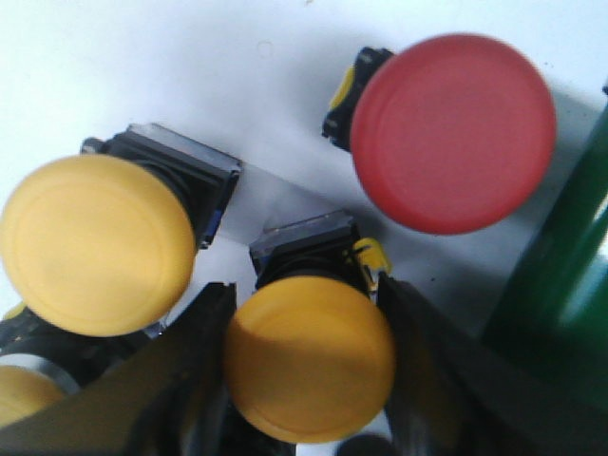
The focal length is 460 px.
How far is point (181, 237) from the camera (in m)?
0.09
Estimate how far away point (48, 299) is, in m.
0.09
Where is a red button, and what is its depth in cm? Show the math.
Pixel: (452, 133)
Opposite edges: (360, 181), (546, 88)
Span in the image = sqrt((546 - 360)**2 + (181 - 88)**2) = 208 px
Physical span ~ 3.8 cm
Distance = focal length * physical span / span in the image = 460 * 3.8 / 208 = 8.4 cm
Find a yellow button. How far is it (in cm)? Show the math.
Pixel: (309, 355)
Opposite edges: (224, 359), (394, 359)
Span in the image = 394 - 224 = 170 px
Physical span ~ 3.7 cm
Distance = focal length * physical span / span in the image = 460 * 3.7 / 170 = 10.0 cm
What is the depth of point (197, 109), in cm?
16.0
